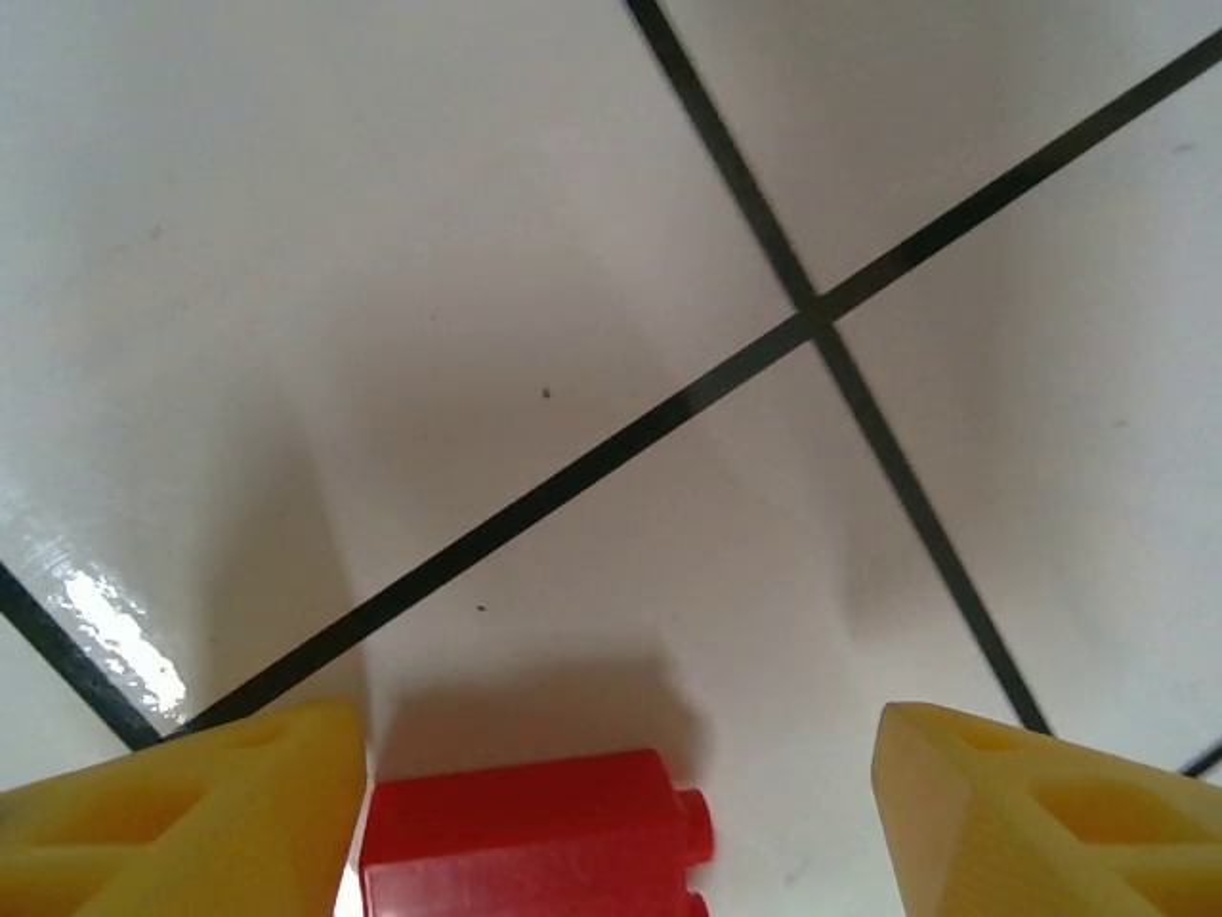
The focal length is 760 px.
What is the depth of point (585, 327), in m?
0.093
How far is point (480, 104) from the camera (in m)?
0.086
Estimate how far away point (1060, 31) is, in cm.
9.7
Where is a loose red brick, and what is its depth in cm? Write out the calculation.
Position in the image: (526, 841)
Opposite edges: (365, 832), (713, 832)
Size in pixels = 713 - 365 = 348 px
Real size ~ 4.3 cm
Distance = focal length * real size / size in pixels = 760 * 4.3 / 348 = 9.4 cm
